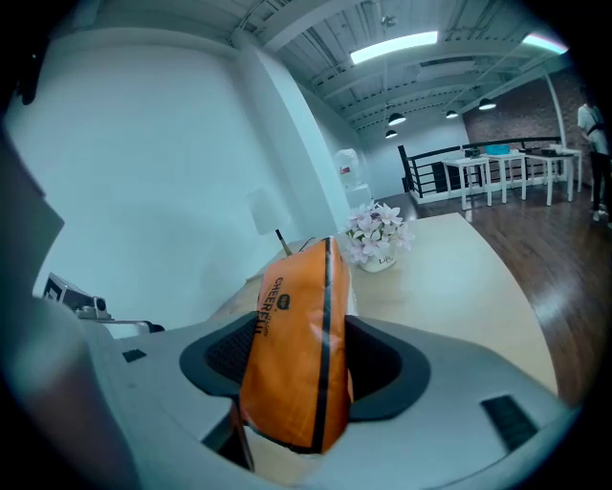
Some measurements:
Query: Compute the depth of the spot at pixel (408,197) in camera coordinates. No need to be exact. Answer in a sentence.
Result: The spot at pixel (408,197) appears at a camera distance of 3.1 metres.
Query: camera-to-spot at pixel (401,170) minus camera-to-spot at pixel (419,197)? No need to be exact. Answer in a sentence.
Result: Along the optical axis, the spot at pixel (401,170) lies beyond the spot at pixel (419,197) by 1.4 metres.
Query: Length of the straight line joining the spot at pixel (401,170) and the spot at pixel (408,197)? No need to be exact. Answer in a sentence.
Result: The estimated distance from the spot at pixel (408,197) to the spot at pixel (401,170) is 1.5 metres.
Query: Camera-wise, the spot at pixel (344,138) or the spot at pixel (341,306), which is closer? Answer in a sentence.
Result: Between the spot at pixel (344,138) and the spot at pixel (341,306), the one that comes first in depth is the spot at pixel (341,306).
Query: What's the depth to the spot at pixel (345,209)? No need to be exact. Answer in a sentence.
Result: The spot at pixel (345,209) is at a depth of 1.4 metres.
Query: Find the distance between the spot at pixel (344,138) and the spot at pixel (345,209). No need to be exact. Answer in a sentence.
Result: A string stretched from the spot at pixel (344,138) to the spot at pixel (345,209) would measure 3.1 metres.
Query: Distance of the spot at pixel (413,353) relative to the spot at pixel (419,197)? No need to be exact. Answer in a sentence.
Result: The distance from the spot at pixel (419,197) to the spot at pixel (413,353) is 3.6 metres.
